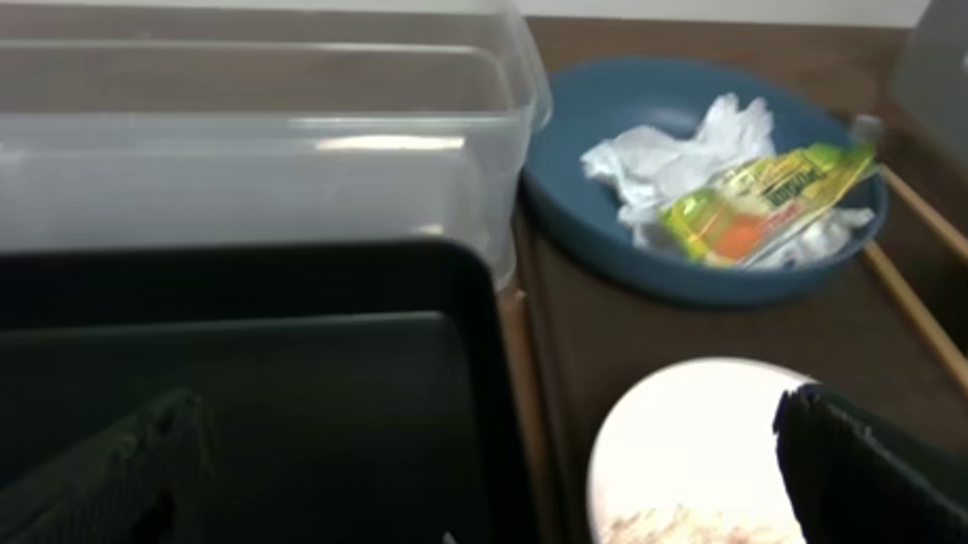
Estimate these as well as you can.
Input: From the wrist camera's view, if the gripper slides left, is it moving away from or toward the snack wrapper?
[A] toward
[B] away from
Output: [B]
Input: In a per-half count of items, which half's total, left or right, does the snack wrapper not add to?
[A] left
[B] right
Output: [A]
